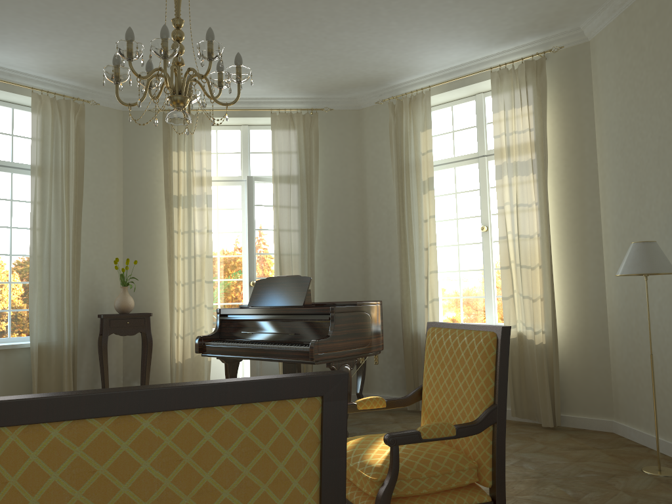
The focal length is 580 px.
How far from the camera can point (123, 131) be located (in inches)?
269

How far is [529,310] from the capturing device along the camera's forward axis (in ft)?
17.7

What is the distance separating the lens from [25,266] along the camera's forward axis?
6207mm

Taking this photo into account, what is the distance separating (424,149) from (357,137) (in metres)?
1.13

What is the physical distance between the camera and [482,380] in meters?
2.49

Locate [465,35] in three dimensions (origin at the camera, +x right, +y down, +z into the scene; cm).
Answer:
(120, -199, 537)

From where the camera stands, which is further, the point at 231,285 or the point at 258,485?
the point at 231,285

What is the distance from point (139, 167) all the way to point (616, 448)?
221 inches

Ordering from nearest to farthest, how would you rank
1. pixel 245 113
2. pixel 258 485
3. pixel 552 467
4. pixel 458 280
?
pixel 258 485 → pixel 552 467 → pixel 458 280 → pixel 245 113

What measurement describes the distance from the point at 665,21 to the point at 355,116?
354 cm

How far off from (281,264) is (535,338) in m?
2.82

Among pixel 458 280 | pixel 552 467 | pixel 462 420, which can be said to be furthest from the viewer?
pixel 458 280

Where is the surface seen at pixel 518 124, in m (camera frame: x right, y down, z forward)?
(1.73, -1.21, 5.50)

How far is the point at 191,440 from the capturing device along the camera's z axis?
1011 millimetres

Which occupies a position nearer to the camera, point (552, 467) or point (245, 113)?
point (552, 467)

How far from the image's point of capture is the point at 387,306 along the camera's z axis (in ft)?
21.8

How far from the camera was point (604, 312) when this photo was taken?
5.13 meters

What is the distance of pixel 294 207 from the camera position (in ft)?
22.1

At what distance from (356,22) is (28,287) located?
4345 millimetres

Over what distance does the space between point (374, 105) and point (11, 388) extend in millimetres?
4910

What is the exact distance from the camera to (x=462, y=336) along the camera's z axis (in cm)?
268

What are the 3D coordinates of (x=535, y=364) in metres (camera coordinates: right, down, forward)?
(1.83, 1.03, 5.35)

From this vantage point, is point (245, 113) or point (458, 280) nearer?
point (458, 280)
